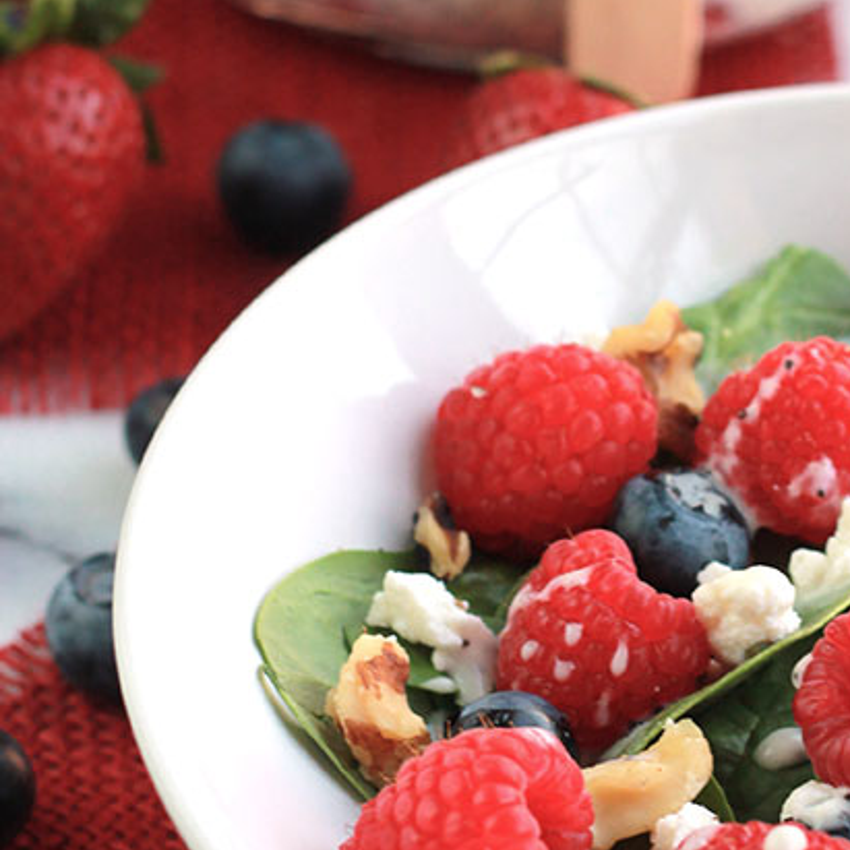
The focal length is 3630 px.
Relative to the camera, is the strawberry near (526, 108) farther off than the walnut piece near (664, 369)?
Yes

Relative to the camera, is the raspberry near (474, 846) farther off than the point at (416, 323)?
No

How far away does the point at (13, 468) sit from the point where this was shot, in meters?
0.438 meters

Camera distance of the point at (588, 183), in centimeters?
40.2 centimeters

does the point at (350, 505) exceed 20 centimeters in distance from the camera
Yes

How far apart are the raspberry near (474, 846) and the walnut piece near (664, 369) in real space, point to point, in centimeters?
8.2 centimeters

